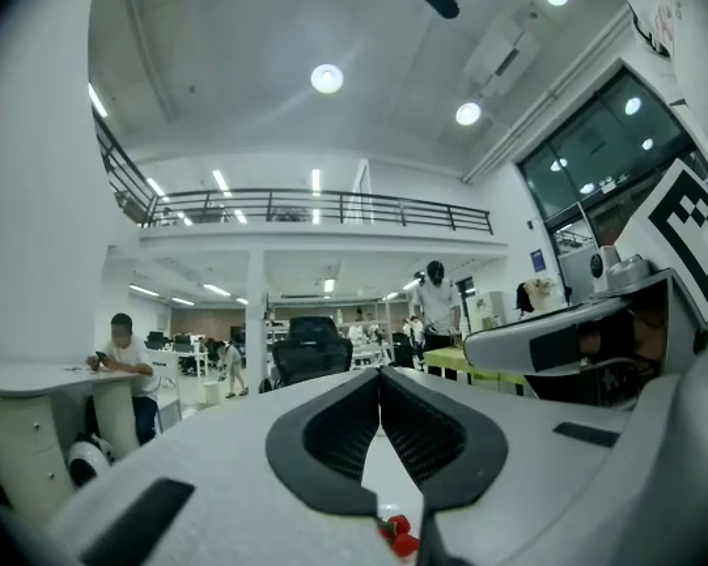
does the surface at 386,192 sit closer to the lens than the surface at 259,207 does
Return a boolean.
false
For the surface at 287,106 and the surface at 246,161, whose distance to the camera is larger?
the surface at 246,161
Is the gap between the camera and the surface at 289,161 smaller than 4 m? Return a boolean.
false
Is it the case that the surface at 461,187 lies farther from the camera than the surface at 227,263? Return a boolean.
true
